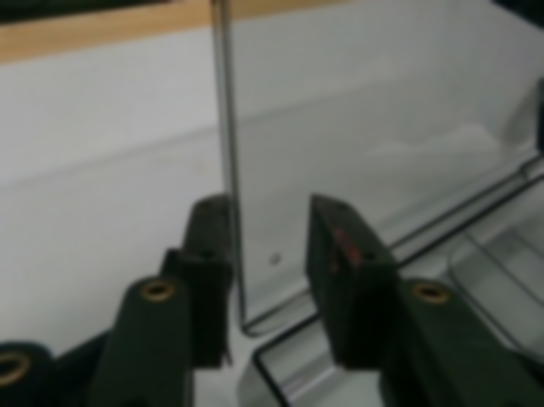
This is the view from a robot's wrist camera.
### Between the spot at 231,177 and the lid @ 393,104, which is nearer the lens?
The spot at 231,177.

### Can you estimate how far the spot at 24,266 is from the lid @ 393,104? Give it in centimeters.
14.7 cm.

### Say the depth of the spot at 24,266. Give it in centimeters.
15.1 cm.

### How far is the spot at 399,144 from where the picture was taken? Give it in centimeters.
12.8 cm.

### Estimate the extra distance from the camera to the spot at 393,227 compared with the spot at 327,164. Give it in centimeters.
3.7 cm.

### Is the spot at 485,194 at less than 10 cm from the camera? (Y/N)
N.

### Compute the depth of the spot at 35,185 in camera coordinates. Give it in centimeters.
17.6 cm.

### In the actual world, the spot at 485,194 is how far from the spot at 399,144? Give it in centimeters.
7.1 cm.

